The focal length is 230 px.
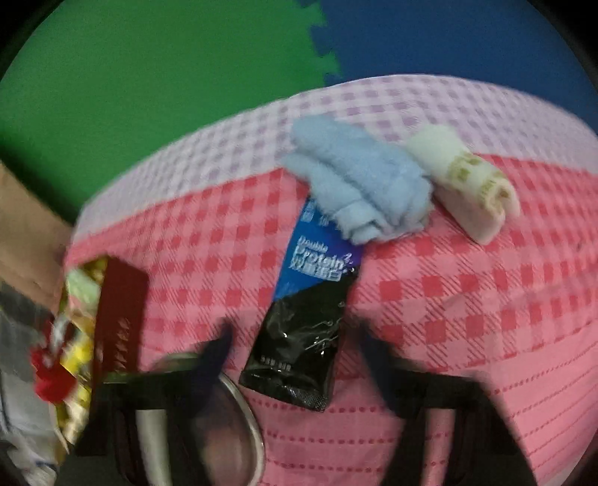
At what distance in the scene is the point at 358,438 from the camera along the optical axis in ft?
0.299

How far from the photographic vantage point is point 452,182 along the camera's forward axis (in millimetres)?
92

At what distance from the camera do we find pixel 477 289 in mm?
103

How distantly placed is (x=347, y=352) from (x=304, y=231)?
7.5 cm

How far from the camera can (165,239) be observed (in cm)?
20.7

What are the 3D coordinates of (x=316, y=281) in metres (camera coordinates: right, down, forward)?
(0.012, 0.014, 0.124)

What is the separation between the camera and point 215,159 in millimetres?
234

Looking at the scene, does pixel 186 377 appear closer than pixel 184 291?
Yes

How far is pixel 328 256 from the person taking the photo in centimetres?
12.8

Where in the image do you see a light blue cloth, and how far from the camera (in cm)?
(359, 187), 11.2 cm

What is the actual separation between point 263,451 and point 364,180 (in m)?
0.164

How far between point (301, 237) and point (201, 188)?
14.4 cm

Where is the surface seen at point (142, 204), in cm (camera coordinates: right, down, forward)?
(-20.8, -7.0, 26.0)

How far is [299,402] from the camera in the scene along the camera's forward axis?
0.101m

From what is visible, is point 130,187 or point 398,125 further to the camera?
point 130,187

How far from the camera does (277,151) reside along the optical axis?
20.2 centimetres

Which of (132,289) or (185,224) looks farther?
(185,224)

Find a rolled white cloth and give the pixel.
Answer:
[464, 187]

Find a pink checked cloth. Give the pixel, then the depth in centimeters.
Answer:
[467,299], 10.3 centimeters

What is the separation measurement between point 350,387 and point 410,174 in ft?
0.384
